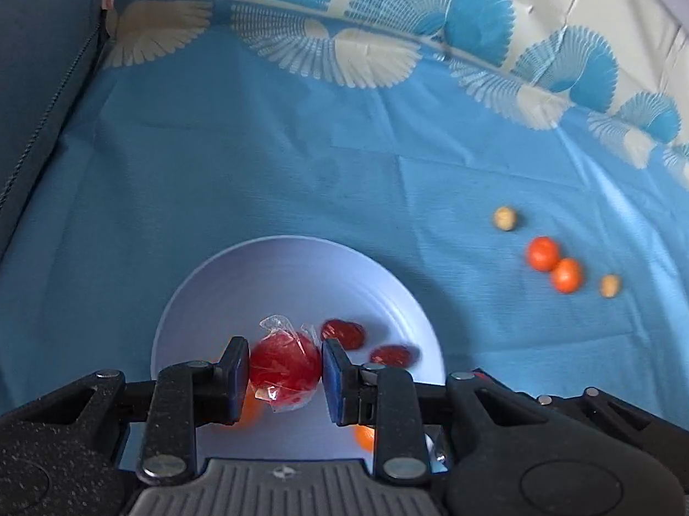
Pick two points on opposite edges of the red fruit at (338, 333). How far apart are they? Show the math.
True size ≈ 3.3 cm
Endpoints: (320, 330), (365, 339)
Size in the image = √((365 - 320)² + (339 - 330)²) = 46 px
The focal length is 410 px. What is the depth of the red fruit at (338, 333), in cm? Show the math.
Depth = focal length × true size / size in the image = 410 × 3.3 / 46 = 29.4 cm
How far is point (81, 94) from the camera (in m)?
0.386
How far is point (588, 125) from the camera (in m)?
0.557
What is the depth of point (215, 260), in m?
0.277
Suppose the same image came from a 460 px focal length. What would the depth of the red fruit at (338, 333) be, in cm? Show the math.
Depth = focal length × true size / size in the image = 460 × 3.3 / 46 = 33.0 cm
